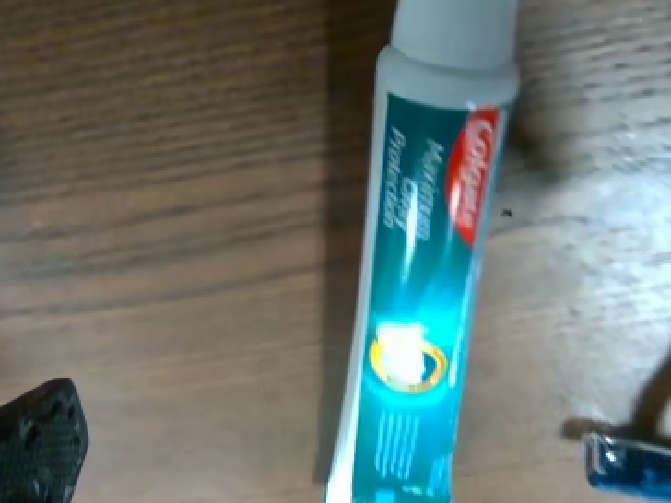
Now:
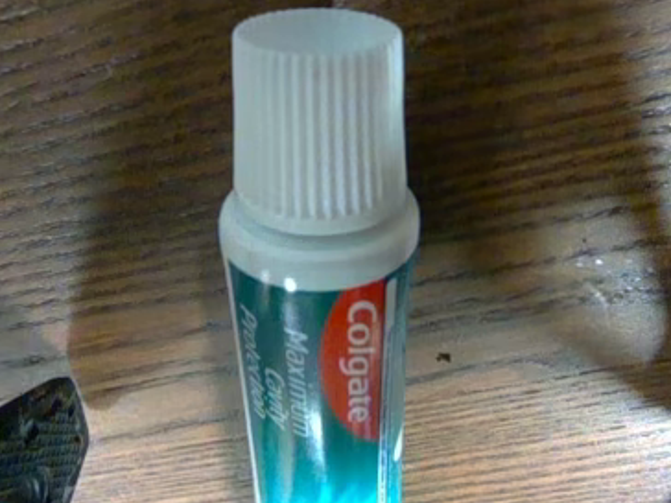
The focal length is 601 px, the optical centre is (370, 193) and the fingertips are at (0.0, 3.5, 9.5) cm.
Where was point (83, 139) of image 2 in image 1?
[256, 18]
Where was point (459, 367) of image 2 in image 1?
[518, 223]
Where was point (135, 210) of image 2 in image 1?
[286, 80]
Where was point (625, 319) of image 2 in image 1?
[647, 184]
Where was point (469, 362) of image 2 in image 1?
[525, 218]
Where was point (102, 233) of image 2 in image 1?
[257, 97]
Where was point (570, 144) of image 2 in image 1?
[616, 38]
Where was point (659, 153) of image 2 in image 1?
out of view
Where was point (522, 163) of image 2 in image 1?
[582, 51]
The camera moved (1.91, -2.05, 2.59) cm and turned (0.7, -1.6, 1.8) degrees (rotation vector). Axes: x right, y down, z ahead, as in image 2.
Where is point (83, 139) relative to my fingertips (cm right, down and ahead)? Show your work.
Same point in image 1: (256, 18)
Lens distortion: small
Corrected for the turn = (256, 18) rotated by (-0.7, 1.6, -1.8) degrees = (268, 30)
Parallax in x = 268 - 83 = 185 px
Pixels from centre = 268 - 370 = -102 px
Depth = (focal length * move right - pixels from centre * move ahead) / parallax = (601 * 1.91 - (-102) * 2.59) / 185 = (1147.91 - (-264.18)) / 185 = 1412.09 / 185 = 7.6 cm
Right of the camera = (x - centre x) * depth / focal length = (83 - 370) * 7.6 / 601 = -3.6 cm
Down from the camera = (y - centre y) * depth / focal length = (139 - 193) * 7.6 / 601 = -0.7 cm
From the fingertips = (right, down, depth) - fingertips = (-3.6, -0.7, 7.6) - (0.0, 3.5, 9.5) = (-3.6, -4.2, -1.9) cm
Is that point where the fingertips would close? no
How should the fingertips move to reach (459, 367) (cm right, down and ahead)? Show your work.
Same point in image 1: (518, 223)
Lens distortion: small
Corrected for the turn = (518, 223) rotated by (-0.7, 1.6, -1.8) degrees = (537, 226)
Parallax in y = 226 - 367 = -141 px
Pixels from centre = 226 - 193 = 33 px
Depth = (focal length * move down - pixels from centre * move ahead) / parallax = (601 * (-2.05) - 33 * 2.59) / (-141) = (-1232.05 - 85.47) / (-141) = -1317.52 / (-141) = 9.3 cm
Right of the camera = (x - centre x) * depth / focal length = (459 - 370) * 9.3 / 601 = 1.4 cm
Down from the camera = (y - centre y) * depth / focal length = (367 - 193) * 9.3 / 601 = 2.7 cm
From the fingertips = (right, down, depth) - fingertips = (1.4, 2.7, 9.3) - (0.0, 3.5, 9.5) = (1.4, -0.8, -0.2) cm
Is that point where the fingertips would close? yes
